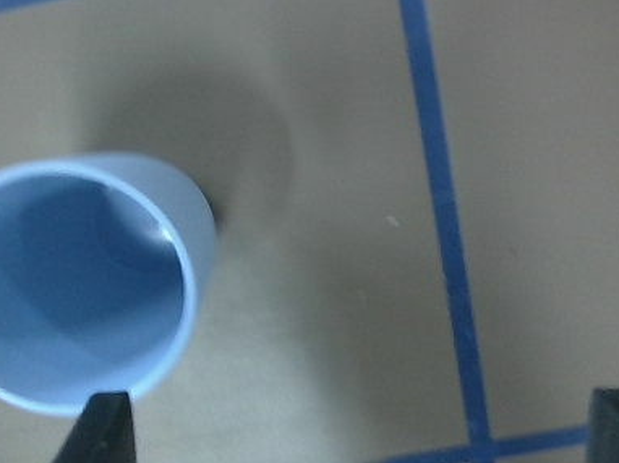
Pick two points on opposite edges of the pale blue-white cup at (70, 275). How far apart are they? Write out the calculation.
Physical size ≈ 8.1 cm
Endpoints: (70, 157), (70, 415)
Size in pixels = 415 − 157 = 258 px
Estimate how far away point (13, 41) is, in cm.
30.9
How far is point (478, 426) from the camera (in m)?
0.337
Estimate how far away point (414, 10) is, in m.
0.300
